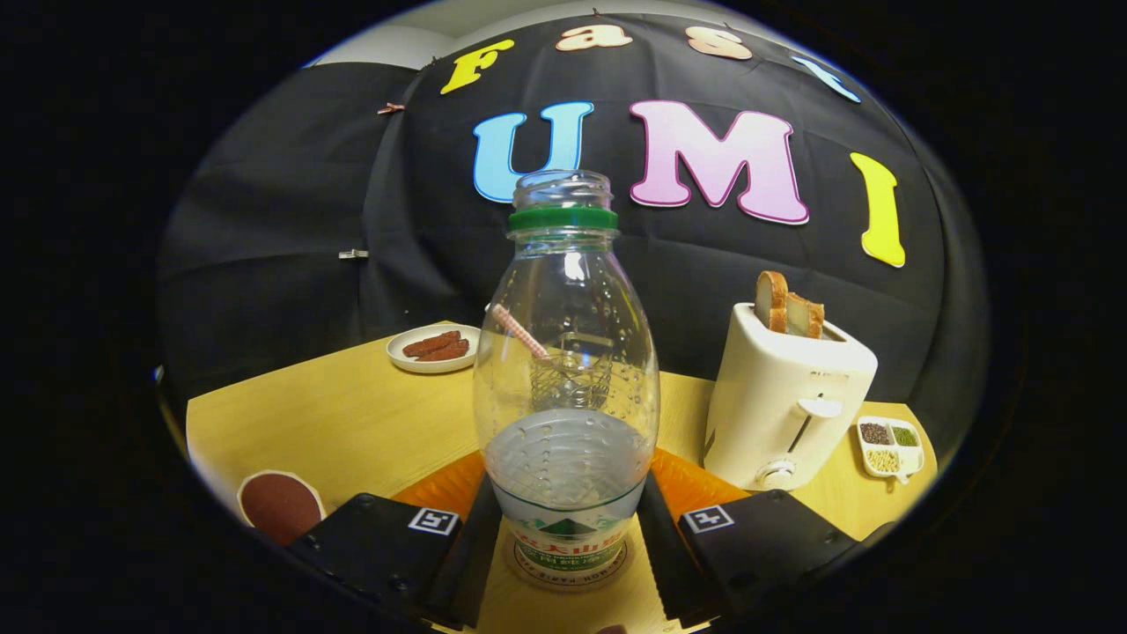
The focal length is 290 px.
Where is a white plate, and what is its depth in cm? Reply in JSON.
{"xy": [416, 366], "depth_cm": 43.0}
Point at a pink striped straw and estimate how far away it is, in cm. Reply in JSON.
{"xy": [498, 311], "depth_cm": 8.3}
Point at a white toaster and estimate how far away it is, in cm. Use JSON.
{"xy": [792, 379], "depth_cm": 15.2}
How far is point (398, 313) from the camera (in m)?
0.890
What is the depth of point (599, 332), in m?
0.080
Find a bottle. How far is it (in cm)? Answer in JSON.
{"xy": [565, 364], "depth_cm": 7.8}
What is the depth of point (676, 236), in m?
0.471
